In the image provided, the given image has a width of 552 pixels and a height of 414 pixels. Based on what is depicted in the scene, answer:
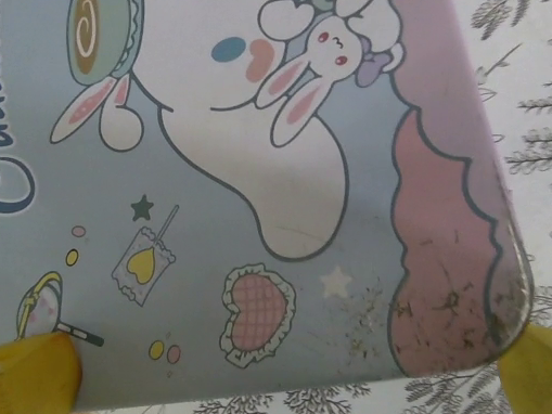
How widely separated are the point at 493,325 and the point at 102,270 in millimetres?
83

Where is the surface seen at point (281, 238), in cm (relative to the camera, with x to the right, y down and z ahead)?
(0.1, 0.7, 8.8)

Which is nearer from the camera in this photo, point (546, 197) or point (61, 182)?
point (61, 182)

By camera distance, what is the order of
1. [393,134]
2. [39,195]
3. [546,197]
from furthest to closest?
1. [546,197]
2. [39,195]
3. [393,134]

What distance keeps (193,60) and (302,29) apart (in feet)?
0.086

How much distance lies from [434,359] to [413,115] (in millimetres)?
47

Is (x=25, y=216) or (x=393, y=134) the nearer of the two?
(x=393, y=134)

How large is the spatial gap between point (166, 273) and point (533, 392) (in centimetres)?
7.8

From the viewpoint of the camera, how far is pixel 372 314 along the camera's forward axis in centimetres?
8.2

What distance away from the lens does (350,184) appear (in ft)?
0.278

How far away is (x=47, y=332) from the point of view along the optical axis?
0.323ft

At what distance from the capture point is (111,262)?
0.097 m

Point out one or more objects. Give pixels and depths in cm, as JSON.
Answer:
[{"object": "tin box", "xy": [253, 153], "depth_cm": 9.2}]

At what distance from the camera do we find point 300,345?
0.281ft

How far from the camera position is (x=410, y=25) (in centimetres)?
8.5

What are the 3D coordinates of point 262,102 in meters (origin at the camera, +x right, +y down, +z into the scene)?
(-0.003, -0.023, 0.093)

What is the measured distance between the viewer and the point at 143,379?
94mm

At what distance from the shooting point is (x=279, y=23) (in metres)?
0.093
